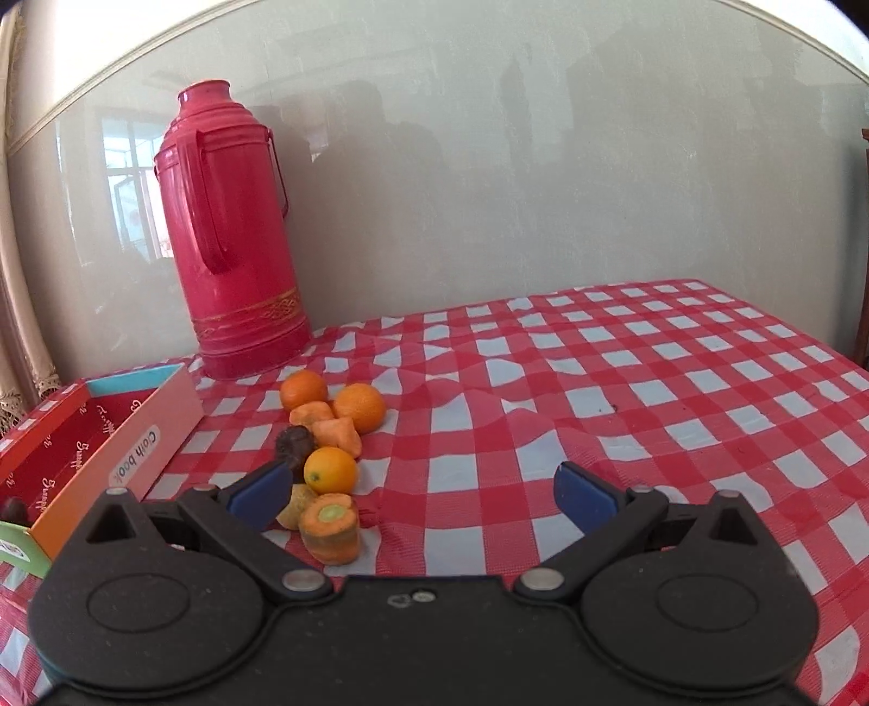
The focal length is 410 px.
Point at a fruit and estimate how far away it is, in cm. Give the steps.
Position in the image: (360, 401)
Opposite edges: (340, 390), (382, 422)
Size in the image = √((382 − 340)² + (422 − 390)²) = 53 px
Physical size ≈ 3.8 cm
Depth = focal length × physical size ÷ size in the image = 410 × 3.8 ÷ 53 = 29.4 cm
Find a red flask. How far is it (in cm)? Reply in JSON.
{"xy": [212, 163], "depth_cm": 33.7}
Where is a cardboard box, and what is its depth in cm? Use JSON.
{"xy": [88, 427], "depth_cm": 33.9}
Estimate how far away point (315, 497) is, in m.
0.210
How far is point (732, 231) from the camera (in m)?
0.511
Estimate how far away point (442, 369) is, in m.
0.368
